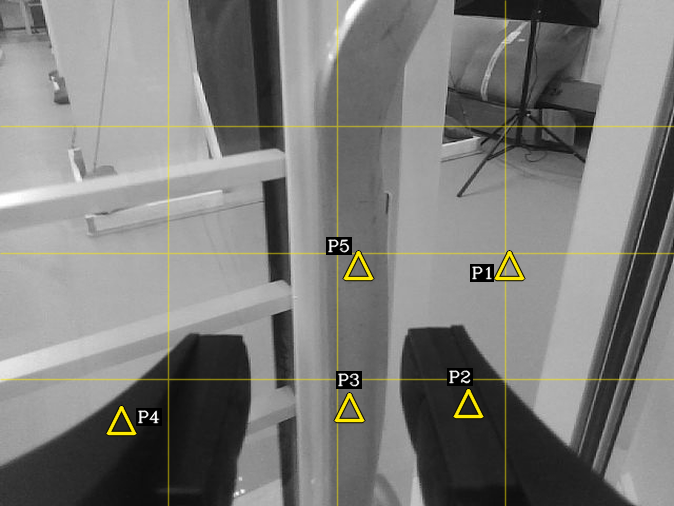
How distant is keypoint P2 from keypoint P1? 205.7 centimeters.
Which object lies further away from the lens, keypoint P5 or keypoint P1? Keypoint P1.
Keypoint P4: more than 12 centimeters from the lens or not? No.
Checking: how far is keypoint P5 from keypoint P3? 7.3 centimeters.
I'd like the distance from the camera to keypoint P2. 8.7 centimeters.
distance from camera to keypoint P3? 24.2 centimeters.
